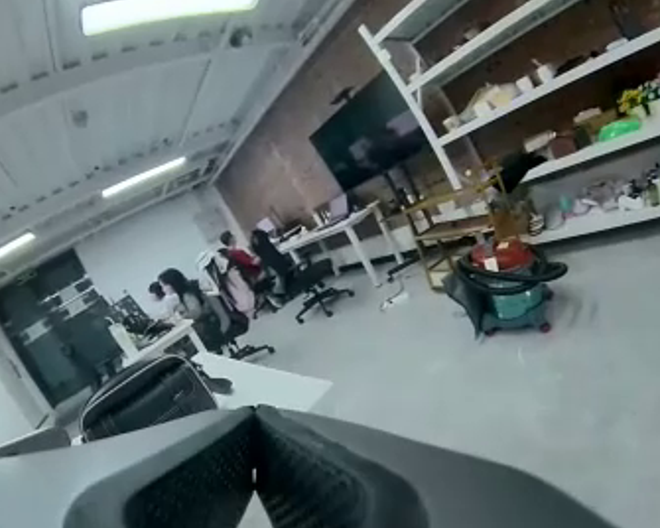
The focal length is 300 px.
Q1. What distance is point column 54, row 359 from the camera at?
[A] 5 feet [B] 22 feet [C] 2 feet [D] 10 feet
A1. [D]

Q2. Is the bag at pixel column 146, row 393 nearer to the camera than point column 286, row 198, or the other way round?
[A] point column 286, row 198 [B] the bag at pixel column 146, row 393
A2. [B]

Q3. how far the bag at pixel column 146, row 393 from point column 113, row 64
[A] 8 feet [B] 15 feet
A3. [A]

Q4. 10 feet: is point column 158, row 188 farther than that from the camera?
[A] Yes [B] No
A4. [A]

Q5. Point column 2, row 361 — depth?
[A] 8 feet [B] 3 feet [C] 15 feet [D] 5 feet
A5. [A]

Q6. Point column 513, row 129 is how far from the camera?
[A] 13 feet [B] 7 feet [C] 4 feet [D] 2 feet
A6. [B]

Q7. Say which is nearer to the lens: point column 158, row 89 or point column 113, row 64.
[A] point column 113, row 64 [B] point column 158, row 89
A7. [A]

